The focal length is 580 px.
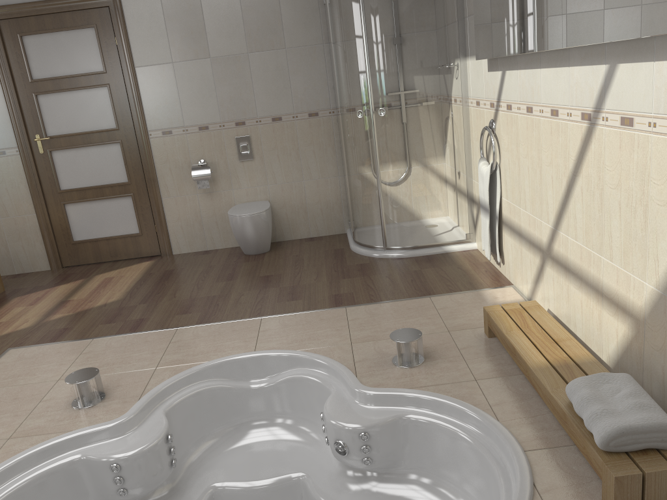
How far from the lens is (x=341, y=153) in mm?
4824

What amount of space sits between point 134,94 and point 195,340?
242 cm

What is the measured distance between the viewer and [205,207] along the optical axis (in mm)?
4933

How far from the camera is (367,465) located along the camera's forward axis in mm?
2380

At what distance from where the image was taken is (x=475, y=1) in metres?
3.21

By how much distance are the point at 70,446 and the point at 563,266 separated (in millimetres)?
2279

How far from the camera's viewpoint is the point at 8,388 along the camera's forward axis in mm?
2904

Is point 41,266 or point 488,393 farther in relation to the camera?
point 41,266

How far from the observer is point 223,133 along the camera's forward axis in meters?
4.77

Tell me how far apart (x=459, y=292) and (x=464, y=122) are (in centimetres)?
126

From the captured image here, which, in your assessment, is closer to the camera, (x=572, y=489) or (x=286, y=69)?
(x=572, y=489)

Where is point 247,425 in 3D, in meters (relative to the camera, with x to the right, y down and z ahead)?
(-0.43, 0.89, 2.93)

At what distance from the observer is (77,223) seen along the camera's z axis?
16.3ft

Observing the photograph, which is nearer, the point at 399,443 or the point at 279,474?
the point at 399,443

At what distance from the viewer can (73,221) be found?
496 cm

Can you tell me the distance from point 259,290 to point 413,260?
1111 millimetres

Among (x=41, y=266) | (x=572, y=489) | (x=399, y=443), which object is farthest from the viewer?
(x=41, y=266)

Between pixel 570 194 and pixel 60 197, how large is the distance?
13.5 feet

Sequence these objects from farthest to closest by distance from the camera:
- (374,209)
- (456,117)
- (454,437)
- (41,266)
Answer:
(41,266) → (374,209) → (456,117) → (454,437)

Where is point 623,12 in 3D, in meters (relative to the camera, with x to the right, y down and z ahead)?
(0.88, -0.72, 1.75)

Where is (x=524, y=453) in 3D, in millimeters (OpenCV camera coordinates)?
(642, 684, 1941)

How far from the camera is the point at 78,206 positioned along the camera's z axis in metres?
4.92

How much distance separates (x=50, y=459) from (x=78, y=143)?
3123 millimetres
